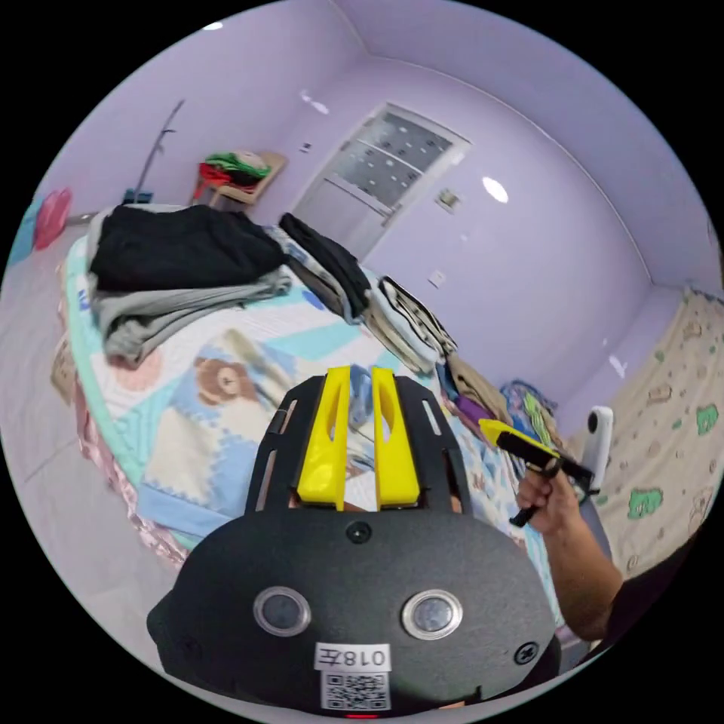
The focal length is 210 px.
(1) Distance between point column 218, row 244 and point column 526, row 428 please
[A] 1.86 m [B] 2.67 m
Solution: [A]
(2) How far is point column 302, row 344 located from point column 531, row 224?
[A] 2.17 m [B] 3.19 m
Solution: [A]
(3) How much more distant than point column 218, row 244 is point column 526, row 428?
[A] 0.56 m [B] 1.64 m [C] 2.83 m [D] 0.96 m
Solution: [D]
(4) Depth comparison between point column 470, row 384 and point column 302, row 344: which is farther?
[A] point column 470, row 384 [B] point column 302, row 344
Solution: [A]
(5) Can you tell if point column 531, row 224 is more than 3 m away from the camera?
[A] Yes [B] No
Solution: [B]
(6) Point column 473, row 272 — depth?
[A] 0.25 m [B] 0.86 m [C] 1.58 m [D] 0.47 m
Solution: [C]
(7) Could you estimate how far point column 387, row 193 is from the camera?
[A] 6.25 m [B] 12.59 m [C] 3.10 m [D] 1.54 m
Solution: [D]
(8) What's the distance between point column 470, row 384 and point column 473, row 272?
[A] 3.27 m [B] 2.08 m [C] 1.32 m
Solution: [C]
